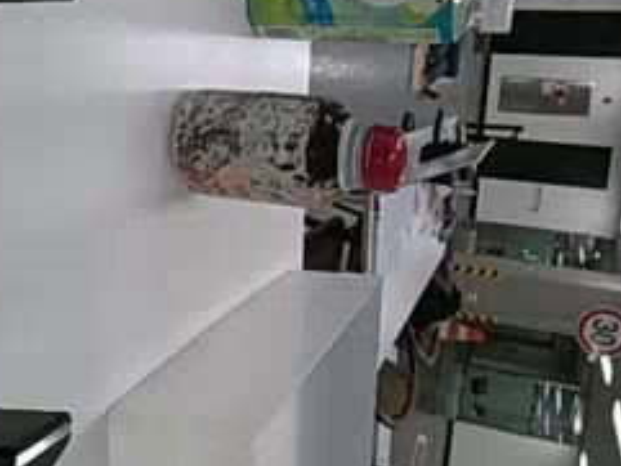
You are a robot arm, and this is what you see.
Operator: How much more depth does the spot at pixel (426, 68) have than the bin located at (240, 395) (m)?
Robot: 4.750 m
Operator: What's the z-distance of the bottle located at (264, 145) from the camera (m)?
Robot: 0.298 m
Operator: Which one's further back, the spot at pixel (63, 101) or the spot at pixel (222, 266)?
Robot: the spot at pixel (222, 266)
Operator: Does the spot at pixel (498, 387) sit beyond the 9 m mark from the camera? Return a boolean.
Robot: true
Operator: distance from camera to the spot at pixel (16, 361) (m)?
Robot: 0.253 m
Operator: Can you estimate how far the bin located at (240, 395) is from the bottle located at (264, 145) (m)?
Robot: 0.140 m
